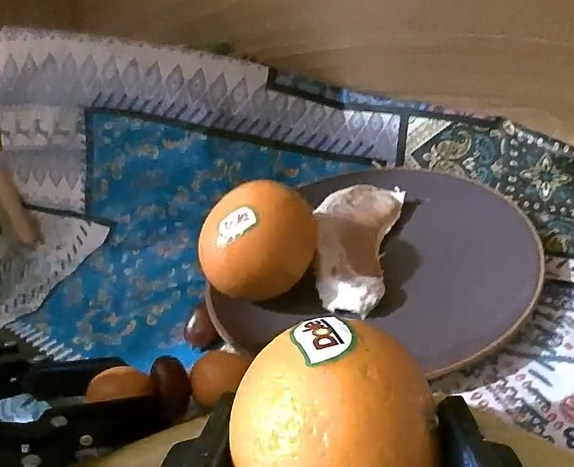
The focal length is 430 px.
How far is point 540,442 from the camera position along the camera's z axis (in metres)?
0.112

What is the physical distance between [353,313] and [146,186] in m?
0.228

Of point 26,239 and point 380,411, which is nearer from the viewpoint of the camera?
point 380,411

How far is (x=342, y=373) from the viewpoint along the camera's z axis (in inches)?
3.44

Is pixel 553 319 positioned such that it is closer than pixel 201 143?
Yes

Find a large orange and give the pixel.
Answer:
[334, 442]

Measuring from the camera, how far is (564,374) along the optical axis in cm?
16.1

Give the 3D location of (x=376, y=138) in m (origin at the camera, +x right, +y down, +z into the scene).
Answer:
(0.071, -0.079, 0.344)

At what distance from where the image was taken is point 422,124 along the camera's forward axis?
32.1 cm

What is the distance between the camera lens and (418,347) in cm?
19.1

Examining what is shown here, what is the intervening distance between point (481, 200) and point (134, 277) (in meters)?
0.252

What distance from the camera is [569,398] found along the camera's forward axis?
15.0cm

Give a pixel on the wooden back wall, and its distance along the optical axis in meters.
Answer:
(562, 45), 0.243 meters

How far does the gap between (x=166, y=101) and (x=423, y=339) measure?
24.9cm

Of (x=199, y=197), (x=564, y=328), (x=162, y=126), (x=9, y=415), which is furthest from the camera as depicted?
(x=199, y=197)

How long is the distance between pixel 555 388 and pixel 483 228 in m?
0.114

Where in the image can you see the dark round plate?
[477,270]

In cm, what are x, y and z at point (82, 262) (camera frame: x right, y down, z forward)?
(-17.9, 2.0, 35.0)

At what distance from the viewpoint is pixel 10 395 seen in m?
0.168

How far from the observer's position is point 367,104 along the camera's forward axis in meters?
0.344
